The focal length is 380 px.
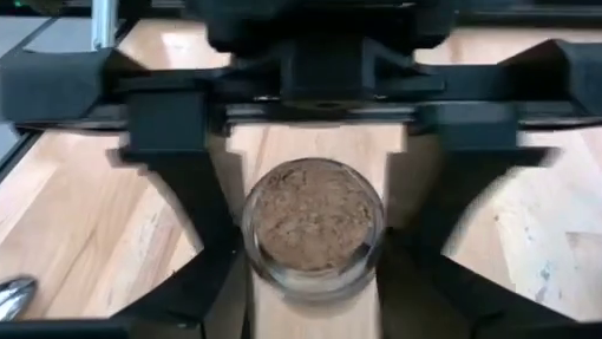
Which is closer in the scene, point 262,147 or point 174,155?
point 174,155

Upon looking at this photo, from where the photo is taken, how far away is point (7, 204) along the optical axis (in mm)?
308

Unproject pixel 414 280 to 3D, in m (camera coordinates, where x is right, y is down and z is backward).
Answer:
(0.023, 0.022, -0.079)

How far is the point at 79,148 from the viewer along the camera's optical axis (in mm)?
356

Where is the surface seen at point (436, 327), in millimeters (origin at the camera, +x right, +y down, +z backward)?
(25, 29, -71)

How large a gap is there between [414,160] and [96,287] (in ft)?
0.808

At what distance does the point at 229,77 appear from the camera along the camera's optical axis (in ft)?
0.312

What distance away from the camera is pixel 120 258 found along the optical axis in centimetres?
27.5

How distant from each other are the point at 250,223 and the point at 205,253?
0.62 inches

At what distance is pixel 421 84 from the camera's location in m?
0.101

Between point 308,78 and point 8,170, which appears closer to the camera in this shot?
point 308,78

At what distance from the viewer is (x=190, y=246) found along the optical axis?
283mm

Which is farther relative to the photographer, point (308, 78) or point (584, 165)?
point (584, 165)

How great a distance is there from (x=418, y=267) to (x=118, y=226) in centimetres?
27.6

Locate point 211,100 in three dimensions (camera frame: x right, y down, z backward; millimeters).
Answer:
(-23, -17, -96)

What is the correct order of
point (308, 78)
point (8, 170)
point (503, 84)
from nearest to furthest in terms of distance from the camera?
point (308, 78)
point (503, 84)
point (8, 170)

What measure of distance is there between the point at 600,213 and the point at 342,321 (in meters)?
0.218

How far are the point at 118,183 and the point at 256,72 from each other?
0.279 m

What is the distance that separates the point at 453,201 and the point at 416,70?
3.6cm

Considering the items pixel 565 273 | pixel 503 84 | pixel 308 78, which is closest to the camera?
pixel 308 78

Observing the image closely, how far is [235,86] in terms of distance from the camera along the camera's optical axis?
9.5 cm

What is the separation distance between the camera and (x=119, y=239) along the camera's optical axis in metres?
0.286

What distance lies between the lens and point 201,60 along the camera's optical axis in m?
0.463
